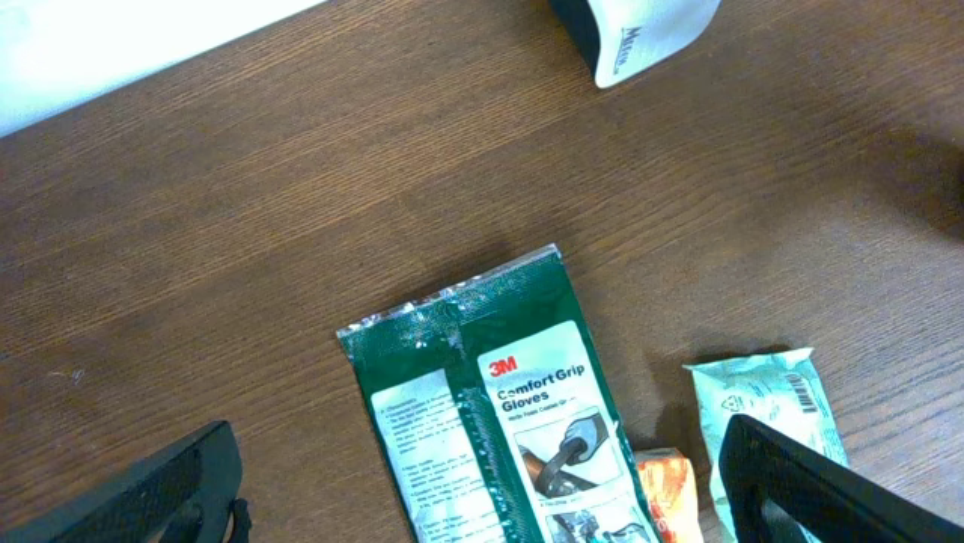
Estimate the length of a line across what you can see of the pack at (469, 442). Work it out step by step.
Real size ≈ 13.2 cm
Edge pixels: (392, 472), (608, 391)
Size in pixels = √((608 - 392)² + (472 - 391)²) = 231 px
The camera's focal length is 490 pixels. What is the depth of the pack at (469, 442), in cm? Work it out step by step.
Depth = focal length · real size / size in pixels = 490 · 13.2 / 231 = 28.0 cm
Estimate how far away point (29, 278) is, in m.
0.311
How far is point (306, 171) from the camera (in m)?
0.321
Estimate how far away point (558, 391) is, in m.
0.269
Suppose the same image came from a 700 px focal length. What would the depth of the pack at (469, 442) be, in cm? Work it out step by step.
Depth = focal length · real size / size in pixels = 700 · 13.2 / 231 = 40.0 cm
